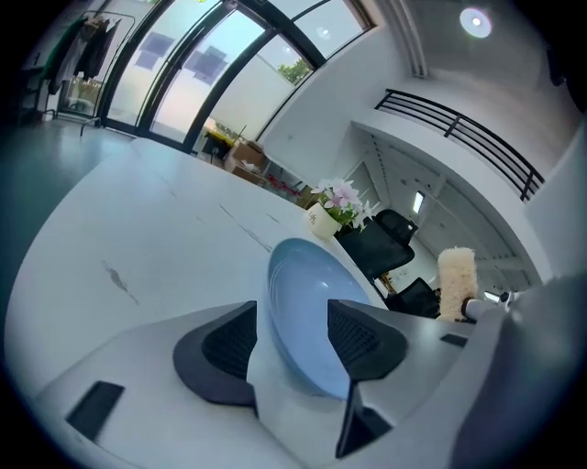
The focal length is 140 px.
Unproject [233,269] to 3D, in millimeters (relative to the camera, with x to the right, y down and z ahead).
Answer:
(-71, 42, 152)

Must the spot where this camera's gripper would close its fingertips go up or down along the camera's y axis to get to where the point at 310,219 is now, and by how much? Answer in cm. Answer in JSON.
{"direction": "up", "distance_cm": 10.2}

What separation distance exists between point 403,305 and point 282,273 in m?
1.635

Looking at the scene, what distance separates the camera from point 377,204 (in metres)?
5.081

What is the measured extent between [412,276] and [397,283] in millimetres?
630

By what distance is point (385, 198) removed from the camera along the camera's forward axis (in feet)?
15.424

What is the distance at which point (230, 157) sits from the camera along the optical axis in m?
1.605

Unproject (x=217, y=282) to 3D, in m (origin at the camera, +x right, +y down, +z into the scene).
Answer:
(-0.078, 0.050, 0.127)

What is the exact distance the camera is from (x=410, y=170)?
2457mm

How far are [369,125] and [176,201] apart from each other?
310.1 centimetres

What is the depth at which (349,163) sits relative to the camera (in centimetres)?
306.4

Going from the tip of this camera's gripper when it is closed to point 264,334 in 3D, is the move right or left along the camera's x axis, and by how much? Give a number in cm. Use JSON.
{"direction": "left", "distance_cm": 3.7}

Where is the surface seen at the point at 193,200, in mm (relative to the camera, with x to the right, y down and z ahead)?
(-156, -52, 184)

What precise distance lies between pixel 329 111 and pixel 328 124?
0.780ft

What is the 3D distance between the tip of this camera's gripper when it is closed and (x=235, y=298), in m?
0.071

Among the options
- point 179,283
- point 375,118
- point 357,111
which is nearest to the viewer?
point 179,283

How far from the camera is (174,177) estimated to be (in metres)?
0.184

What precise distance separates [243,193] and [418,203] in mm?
3936

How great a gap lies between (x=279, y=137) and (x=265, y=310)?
8.277 ft

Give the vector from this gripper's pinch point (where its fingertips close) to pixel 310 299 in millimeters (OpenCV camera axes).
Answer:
(17, 44, 85)

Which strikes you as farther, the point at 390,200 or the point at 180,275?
the point at 390,200

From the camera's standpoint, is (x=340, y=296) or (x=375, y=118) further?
(x=375, y=118)

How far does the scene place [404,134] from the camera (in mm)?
1564

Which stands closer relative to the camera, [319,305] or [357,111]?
[319,305]

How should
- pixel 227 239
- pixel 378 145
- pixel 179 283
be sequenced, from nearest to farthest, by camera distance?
pixel 179 283
pixel 227 239
pixel 378 145

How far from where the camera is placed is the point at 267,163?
1.872 metres

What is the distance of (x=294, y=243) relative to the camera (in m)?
0.237
